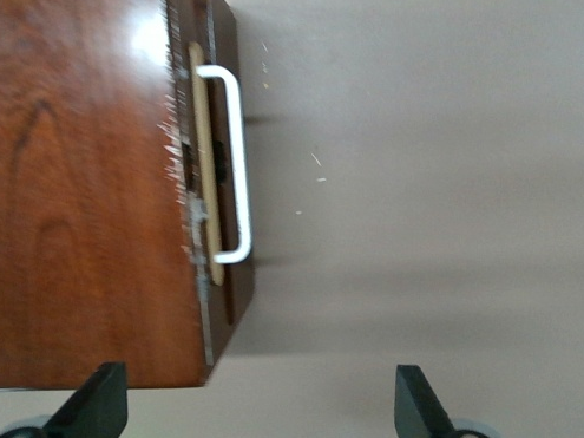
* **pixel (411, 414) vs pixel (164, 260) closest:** pixel (411, 414)
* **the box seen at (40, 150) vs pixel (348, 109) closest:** box seen at (40, 150)
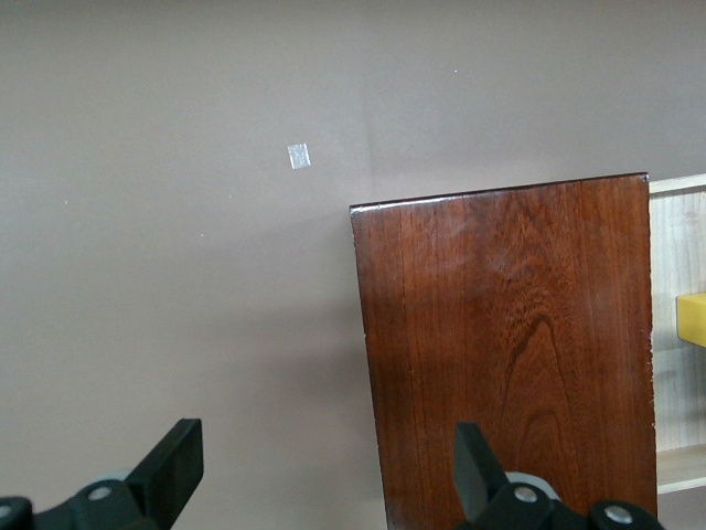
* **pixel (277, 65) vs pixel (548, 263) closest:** pixel (548, 263)
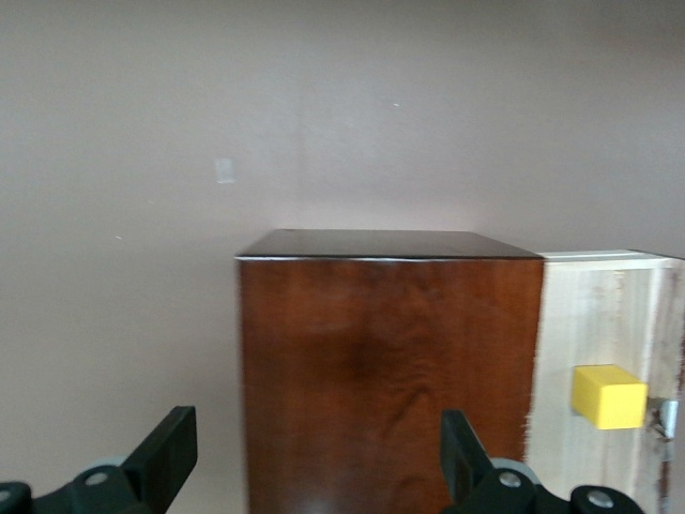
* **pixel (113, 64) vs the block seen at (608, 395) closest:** block seen at (608, 395)
